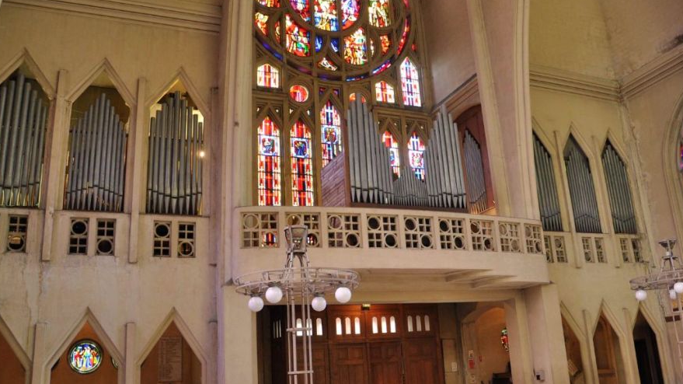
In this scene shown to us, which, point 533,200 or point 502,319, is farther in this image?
point 502,319

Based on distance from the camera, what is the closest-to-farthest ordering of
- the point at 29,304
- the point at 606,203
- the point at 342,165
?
the point at 29,304 → the point at 342,165 → the point at 606,203

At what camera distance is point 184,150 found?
523 inches

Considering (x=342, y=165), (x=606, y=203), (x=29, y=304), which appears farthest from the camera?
(x=606, y=203)

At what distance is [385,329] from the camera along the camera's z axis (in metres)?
16.7

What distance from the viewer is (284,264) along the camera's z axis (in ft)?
37.4

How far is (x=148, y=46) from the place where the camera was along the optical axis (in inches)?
532

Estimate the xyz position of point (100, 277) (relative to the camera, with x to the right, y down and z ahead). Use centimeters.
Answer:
(-416, 148, 1183)

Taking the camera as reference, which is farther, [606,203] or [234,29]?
[606,203]

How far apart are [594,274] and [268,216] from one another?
8.41 metres

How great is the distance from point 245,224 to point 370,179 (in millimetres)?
2610

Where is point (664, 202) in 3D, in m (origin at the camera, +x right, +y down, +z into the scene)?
(8.14, 0.26, 16.78)

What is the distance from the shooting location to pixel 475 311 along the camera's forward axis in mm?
16738

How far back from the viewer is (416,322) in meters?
17.1

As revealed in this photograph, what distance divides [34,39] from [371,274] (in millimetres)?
7658

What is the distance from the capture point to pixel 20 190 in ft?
39.1

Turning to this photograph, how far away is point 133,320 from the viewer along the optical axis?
11817mm

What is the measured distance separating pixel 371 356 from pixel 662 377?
7.29 m

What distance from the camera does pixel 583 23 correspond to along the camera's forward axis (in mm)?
18111

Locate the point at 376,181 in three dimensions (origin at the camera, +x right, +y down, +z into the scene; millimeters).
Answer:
(676, -203, 13023)

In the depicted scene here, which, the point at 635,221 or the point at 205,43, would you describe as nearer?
the point at 205,43

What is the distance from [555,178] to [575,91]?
2672 mm

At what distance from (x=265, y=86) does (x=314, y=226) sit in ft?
19.4
